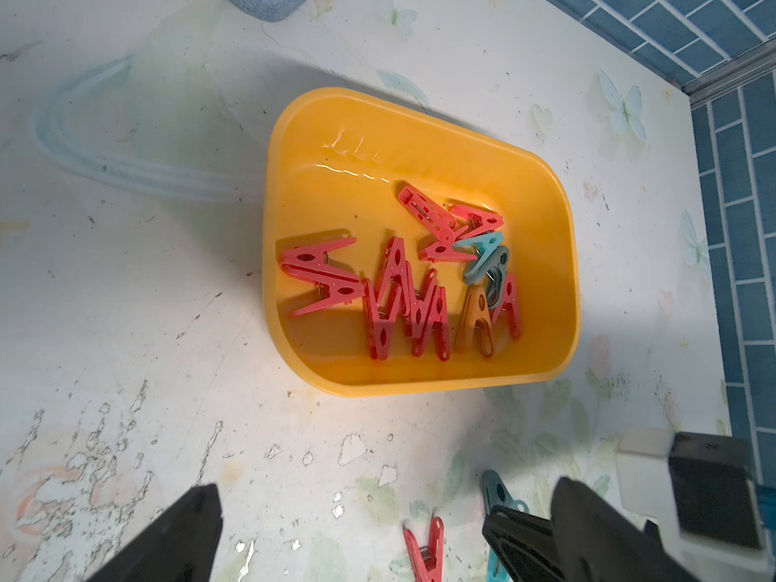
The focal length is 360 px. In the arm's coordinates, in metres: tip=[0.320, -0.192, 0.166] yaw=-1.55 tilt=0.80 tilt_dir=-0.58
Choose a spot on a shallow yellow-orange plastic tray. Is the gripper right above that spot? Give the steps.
Shallow yellow-orange plastic tray: pixel (328, 177)
Going straight down, the gripper lands at: (265, 405)
Error right in the picture ≈ 0.036 m
Error up in the picture ≈ 0.150 m
Picture right, in the arm's axes = (cos(yaw), sin(yaw)) = (cos(-1.55), sin(-1.55)) = (0.021, -1.000)
Picture up, in the arm's axes = (-sin(yaw), cos(yaw)) = (1.000, 0.021)
Move = error right * picture right + error up * picture up = 0.036 * (0.021, -1.000) + 0.150 * (1.000, 0.021) = (0.151, -0.033) m
New position = tip + move = (0.320, -0.192) + (0.151, -0.033) = (0.471, -0.225) m
Length of the move = sqrt(0.151^2 + (-0.033)^2) = 0.155 m
Lined up (within 0.02 m)? 0.155 >= 0.02, so no
